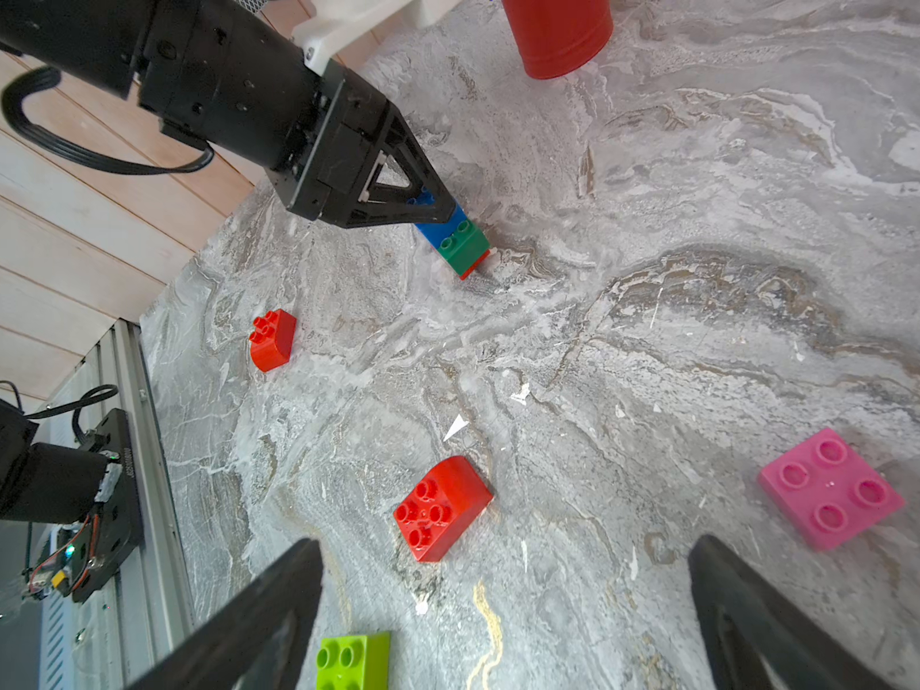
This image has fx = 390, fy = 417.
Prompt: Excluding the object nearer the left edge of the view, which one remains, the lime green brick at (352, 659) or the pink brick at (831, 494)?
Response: the pink brick

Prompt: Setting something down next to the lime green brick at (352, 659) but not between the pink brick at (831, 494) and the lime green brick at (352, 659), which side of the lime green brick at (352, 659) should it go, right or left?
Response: left

